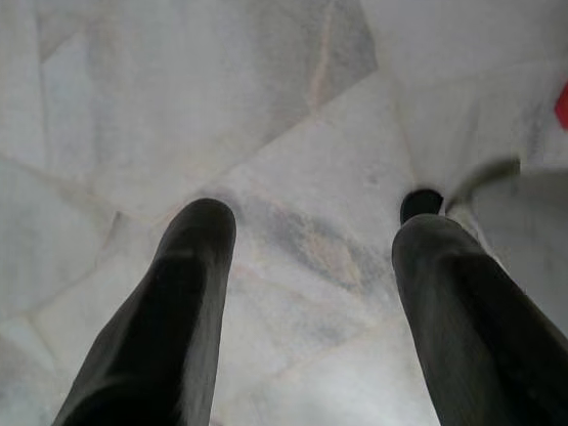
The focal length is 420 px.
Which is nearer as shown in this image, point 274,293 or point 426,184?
point 426,184

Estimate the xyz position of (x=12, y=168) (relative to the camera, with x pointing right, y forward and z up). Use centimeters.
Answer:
(-49.1, 75.1, 8.1)

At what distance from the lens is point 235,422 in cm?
71.3

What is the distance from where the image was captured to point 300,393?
2.242 ft

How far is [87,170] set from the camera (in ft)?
2.337

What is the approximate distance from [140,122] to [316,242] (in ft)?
1.134

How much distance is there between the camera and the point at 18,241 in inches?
30.36

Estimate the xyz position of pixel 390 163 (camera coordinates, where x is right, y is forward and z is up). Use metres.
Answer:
(0.156, 0.612, 0.073)

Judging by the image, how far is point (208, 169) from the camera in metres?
0.668

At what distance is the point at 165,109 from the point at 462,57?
450mm

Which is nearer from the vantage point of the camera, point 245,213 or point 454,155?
point 454,155

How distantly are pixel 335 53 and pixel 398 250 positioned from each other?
56.0cm

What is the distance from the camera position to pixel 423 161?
1.979 feet

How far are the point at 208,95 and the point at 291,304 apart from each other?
1.164ft

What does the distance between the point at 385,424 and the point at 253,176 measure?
447 mm

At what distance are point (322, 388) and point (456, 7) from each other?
0.601m

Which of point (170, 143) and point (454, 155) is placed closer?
point (454, 155)

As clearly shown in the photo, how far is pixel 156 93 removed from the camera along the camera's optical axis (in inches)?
26.32

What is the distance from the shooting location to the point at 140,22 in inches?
25.91

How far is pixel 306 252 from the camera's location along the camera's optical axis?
0.654 metres

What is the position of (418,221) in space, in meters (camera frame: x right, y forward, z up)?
(0.033, 0.102, -0.002)
